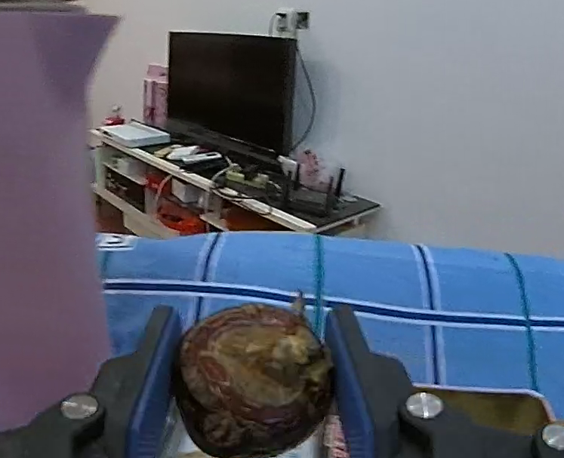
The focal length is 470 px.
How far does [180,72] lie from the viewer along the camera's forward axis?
2.000m

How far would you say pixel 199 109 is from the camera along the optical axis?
6.492ft

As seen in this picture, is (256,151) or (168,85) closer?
(256,151)

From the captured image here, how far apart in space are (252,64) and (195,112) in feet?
1.368

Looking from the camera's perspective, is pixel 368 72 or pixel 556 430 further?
pixel 368 72

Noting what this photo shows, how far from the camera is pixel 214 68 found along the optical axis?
1848mm

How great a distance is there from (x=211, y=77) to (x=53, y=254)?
183.6 cm

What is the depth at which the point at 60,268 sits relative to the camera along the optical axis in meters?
0.180

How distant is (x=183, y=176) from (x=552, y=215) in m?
1.308

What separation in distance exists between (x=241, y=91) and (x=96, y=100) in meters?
1.646

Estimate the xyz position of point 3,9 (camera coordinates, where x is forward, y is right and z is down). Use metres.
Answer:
(0.122, -0.093, -0.073)

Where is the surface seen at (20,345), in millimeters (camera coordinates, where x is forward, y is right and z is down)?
(168, -109, 51)

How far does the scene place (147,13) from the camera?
92.20 inches

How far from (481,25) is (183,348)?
1442 millimetres

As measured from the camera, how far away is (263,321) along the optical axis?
10.6 cm

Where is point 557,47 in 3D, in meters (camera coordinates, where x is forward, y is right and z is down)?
(1.086, 0.805, -0.506)

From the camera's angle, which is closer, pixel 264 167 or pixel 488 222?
pixel 488 222

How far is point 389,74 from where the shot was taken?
148.1cm

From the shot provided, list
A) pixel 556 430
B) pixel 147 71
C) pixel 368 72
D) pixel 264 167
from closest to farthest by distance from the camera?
1. pixel 556 430
2. pixel 368 72
3. pixel 264 167
4. pixel 147 71

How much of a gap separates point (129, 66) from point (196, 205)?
1291 mm

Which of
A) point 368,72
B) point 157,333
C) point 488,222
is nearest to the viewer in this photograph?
point 157,333

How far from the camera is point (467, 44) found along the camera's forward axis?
1.272 meters

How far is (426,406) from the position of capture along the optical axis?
0.080m
